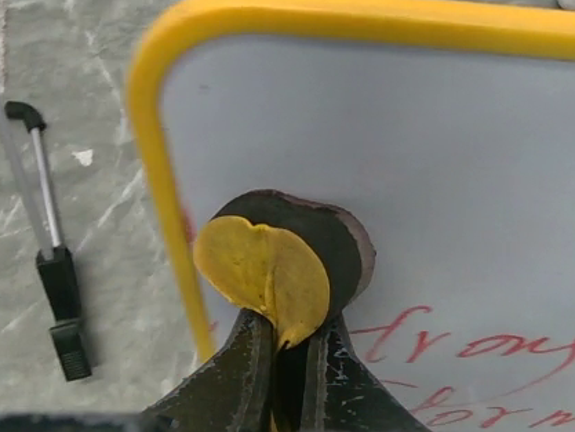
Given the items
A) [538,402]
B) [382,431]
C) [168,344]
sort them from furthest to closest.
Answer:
1. [168,344]
2. [538,402]
3. [382,431]

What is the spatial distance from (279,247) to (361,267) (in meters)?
0.021

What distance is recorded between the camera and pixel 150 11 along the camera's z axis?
1.359 feet

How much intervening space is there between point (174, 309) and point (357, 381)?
10.33 inches

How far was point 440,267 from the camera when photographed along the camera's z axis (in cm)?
15.2

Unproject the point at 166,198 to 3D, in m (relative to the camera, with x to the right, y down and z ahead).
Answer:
(-0.028, -0.004, 0.140)

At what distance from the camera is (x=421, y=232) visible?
14.2cm

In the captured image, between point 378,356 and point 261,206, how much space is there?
0.262 ft

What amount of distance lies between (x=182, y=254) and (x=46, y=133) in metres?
0.257

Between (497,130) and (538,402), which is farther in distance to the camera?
(538,402)

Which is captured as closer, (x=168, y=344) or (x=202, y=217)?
(x=202, y=217)

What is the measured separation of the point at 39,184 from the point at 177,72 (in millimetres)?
271

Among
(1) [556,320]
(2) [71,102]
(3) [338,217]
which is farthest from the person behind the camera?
(2) [71,102]

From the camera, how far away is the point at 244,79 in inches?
4.56

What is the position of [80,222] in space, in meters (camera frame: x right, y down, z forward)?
(-0.119, 0.004, 0.353)

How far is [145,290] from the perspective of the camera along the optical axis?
34.3 centimetres

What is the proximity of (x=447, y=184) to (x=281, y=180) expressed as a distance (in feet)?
0.121

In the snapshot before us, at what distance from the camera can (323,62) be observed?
0.369 ft

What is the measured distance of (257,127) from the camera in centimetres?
12.4

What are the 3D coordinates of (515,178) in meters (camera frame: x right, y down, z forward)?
(0.051, -0.008, 0.129)

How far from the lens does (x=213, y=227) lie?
12.4 centimetres

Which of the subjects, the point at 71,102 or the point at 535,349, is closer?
the point at 535,349

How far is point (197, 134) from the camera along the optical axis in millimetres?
126
